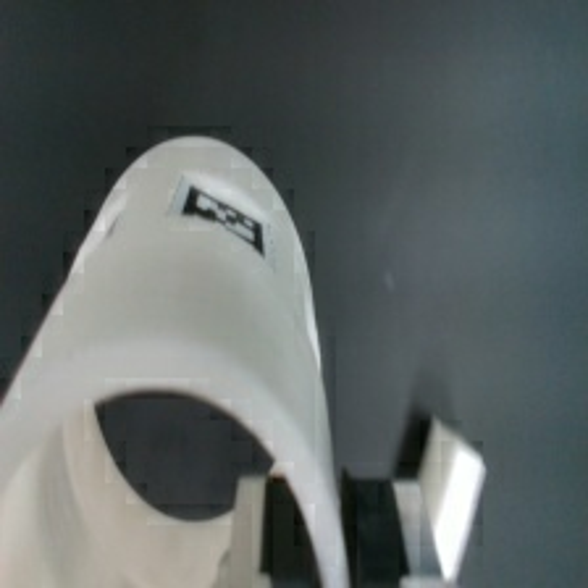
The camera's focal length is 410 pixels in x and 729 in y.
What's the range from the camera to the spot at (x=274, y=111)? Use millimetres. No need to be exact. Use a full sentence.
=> In this image, the depth of the spot at (x=274, y=111) is roughly 253 millimetres.
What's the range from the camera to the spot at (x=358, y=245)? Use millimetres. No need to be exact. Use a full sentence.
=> In this image, the depth of the spot at (x=358, y=245) is roughly 267 millimetres.
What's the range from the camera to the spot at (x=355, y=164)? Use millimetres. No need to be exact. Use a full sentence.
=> In this image, the depth of the spot at (x=355, y=164) is roughly 263 millimetres.
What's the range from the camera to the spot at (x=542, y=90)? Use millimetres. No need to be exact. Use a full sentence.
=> In this image, the depth of the spot at (x=542, y=90) is roughly 279 millimetres.
